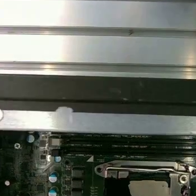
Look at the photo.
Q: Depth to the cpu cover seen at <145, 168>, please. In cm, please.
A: 21.6 cm
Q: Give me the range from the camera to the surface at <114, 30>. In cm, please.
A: 25.3 cm
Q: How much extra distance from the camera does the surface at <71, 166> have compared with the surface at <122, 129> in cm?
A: 14.8 cm
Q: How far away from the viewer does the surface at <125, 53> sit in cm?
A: 25.1 cm
